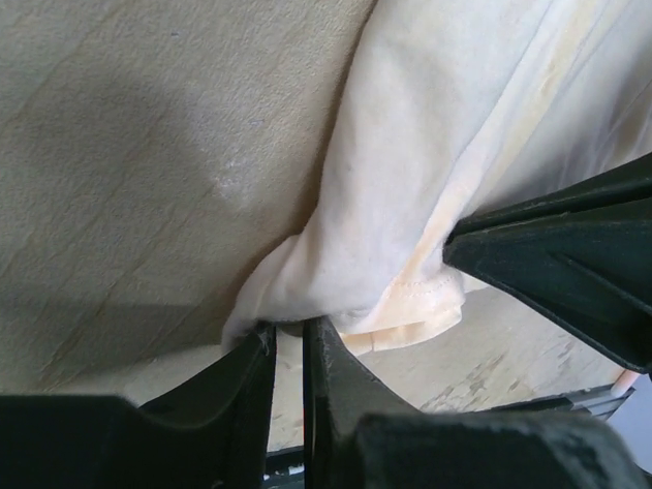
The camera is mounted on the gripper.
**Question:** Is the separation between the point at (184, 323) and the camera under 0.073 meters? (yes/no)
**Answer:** no

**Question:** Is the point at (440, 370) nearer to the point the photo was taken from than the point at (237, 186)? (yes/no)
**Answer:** no

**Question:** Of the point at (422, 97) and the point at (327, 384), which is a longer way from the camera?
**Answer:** the point at (422, 97)

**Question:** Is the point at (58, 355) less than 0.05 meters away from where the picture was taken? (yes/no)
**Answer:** no

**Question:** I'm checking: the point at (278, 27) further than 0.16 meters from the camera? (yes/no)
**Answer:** no

